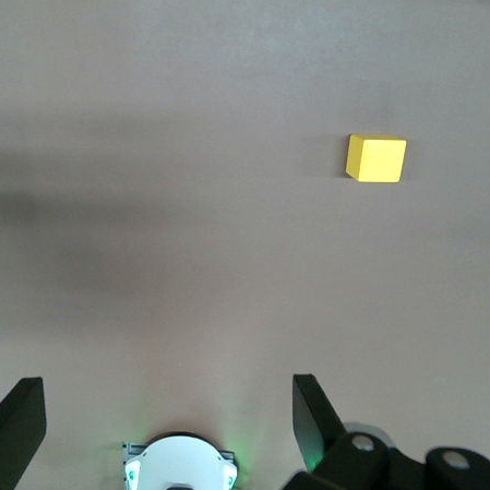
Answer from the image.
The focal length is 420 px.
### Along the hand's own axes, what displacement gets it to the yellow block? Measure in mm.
221 mm to the right, 105 mm up and 338 mm forward

